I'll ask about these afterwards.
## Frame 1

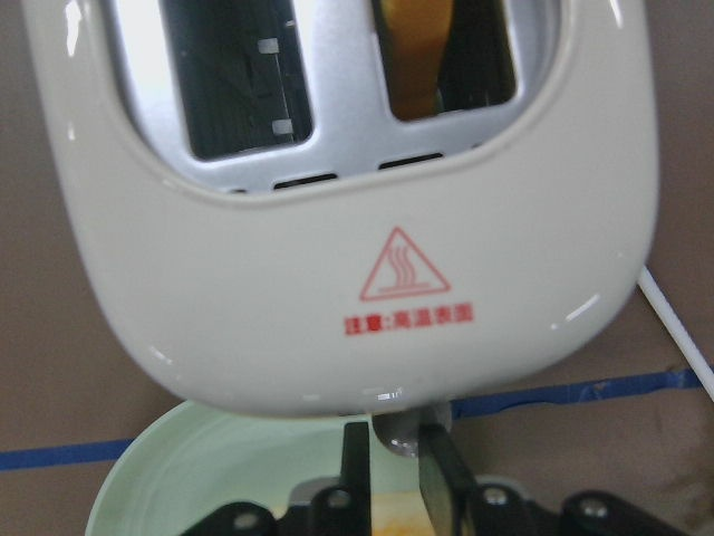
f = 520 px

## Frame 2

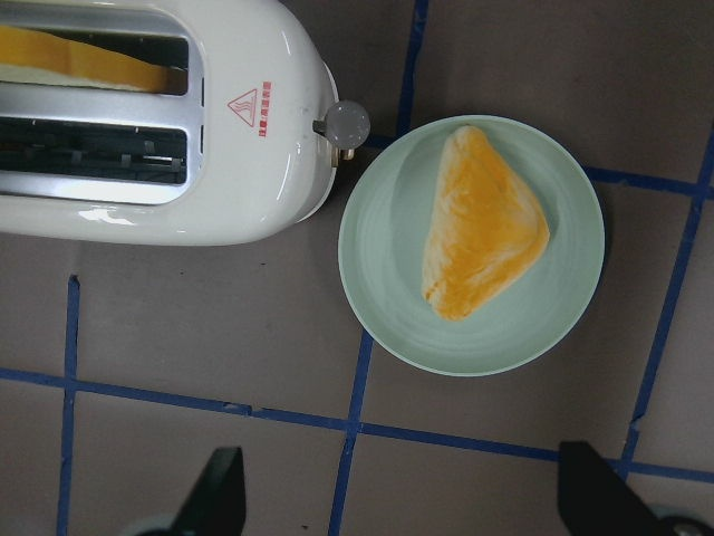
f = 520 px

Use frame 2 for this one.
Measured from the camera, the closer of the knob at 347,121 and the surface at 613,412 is the knob at 347,121.
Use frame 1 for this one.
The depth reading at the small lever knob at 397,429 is 6 inches.
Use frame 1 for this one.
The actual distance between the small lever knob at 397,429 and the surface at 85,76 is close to 5 inches.
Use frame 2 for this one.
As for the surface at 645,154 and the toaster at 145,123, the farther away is the surface at 645,154.
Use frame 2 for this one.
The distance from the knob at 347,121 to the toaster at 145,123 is 4 inches.
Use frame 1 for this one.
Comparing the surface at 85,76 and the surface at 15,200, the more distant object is the surface at 15,200.
